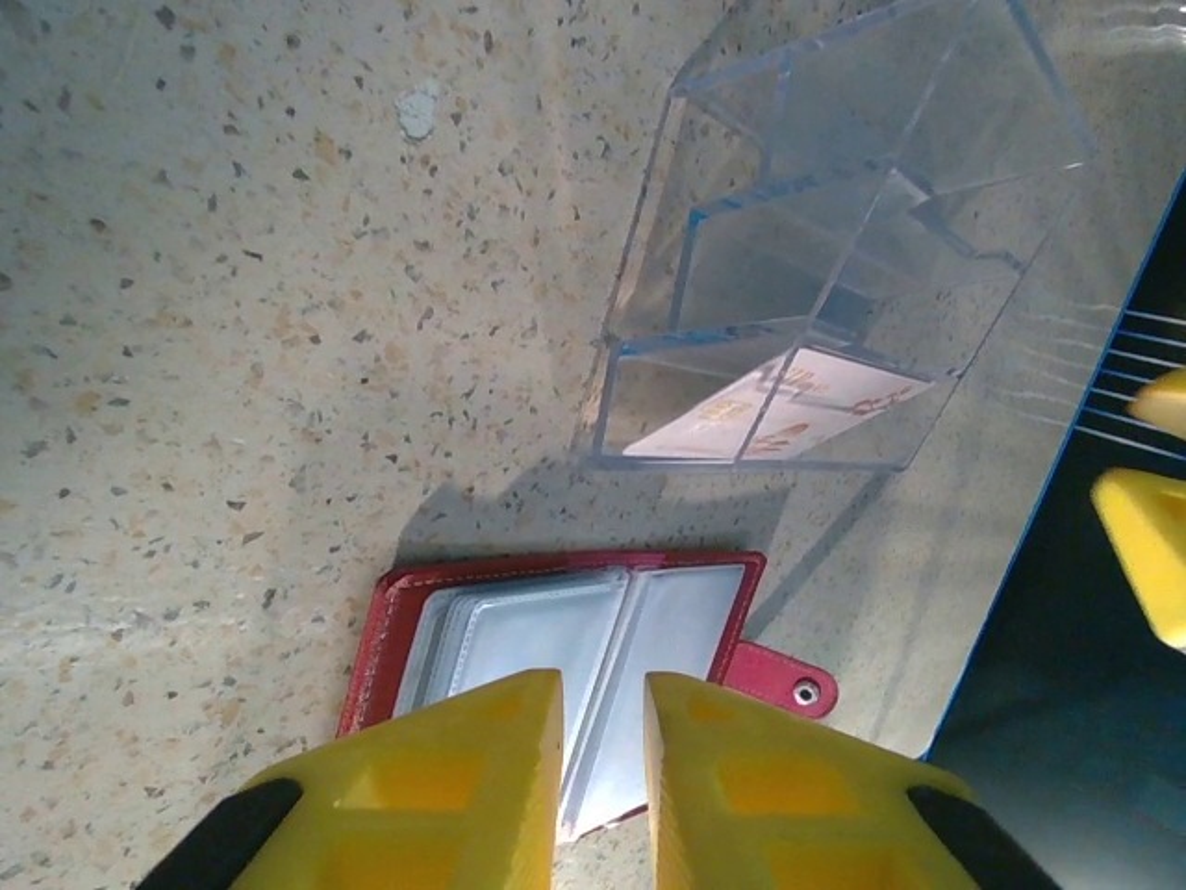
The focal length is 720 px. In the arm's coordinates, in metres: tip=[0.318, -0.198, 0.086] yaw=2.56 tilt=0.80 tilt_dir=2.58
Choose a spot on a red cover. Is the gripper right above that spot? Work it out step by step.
Red cover: at (764, 675)
Going straight down, the gripper lands at: (330, 499)
Offset right in the image ≈ 0.151 m
Offset up in the image ≈ -0.138 m
Image right, in the arm's axes = (cos(yaw), sin(yaw)) = (cos(2.56), sin(2.56)) = (-0.836, 0.549)
Image up, in the arm's axes = (-sin(yaw), cos(yaw)) = (-0.549, -0.836)
Move = offset right × image right + offset up × image up = 0.151 × (-0.836, 0.549) + (-0.138) × (-0.549, -0.836) = (-0.050, 0.198) m
Target = tip + move = (0.318, -0.198) + (-0.050, 0.198) = (0.268, 0.000) m
Distance to move = √((-0.050)² + 0.198²) = 0.204 m
Lined up (within 0.02 m)? 0.204 ≥ 0.02, so no
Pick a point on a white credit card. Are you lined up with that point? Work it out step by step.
White credit card: at (829, 394)
Going straight down, the gripper lands at: (330, 499)
Offset right in the image ≈ 0.126 m
Offset up in the image ≈ -0.004 m
Image right, in the arm's axes = (cos(yaw), sin(yaw)) = (cos(2.56), sin(2.56)) = (-0.836, 0.549)
Image up, in the arm's axes = (-sin(yaw), cos(yaw)) = (-0.549, -0.836)
Move = offset right × image right + offset up × image up = 0.126 × (-0.836, 0.549) + (-0.004) × (-0.549, -0.836) = (-0.103, 0.073) m
Target = tip + move = (0.318, -0.198) + (-0.103, 0.073) = (0.215, -0.125) m
Distance to move = √((-0.103)² + 0.073²) = 0.126 m
Lined up (within 0.02 m)? 0.126 ≥ 0.02, so no
